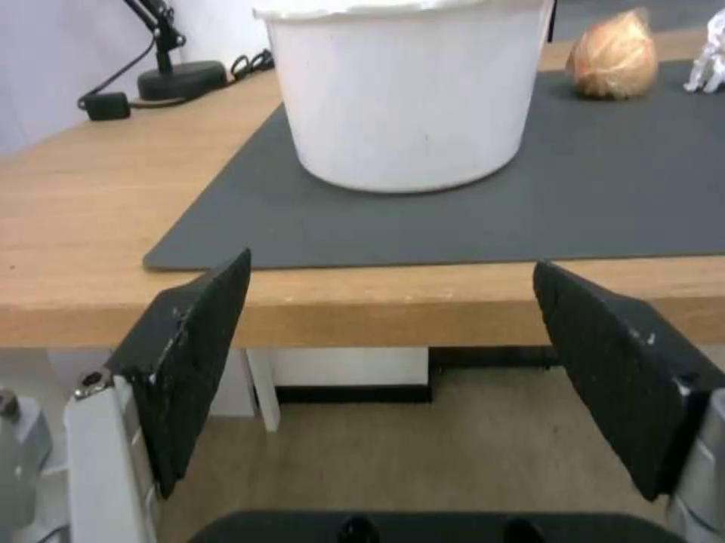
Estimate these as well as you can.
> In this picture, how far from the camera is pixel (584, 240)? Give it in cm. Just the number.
20.9
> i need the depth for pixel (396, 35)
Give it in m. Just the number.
0.209
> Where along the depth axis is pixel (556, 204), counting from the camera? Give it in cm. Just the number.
24.1
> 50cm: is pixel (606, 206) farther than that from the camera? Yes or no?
no
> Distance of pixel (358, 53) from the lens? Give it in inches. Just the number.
8.6
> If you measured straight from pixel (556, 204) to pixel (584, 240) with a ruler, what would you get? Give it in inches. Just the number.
1.5
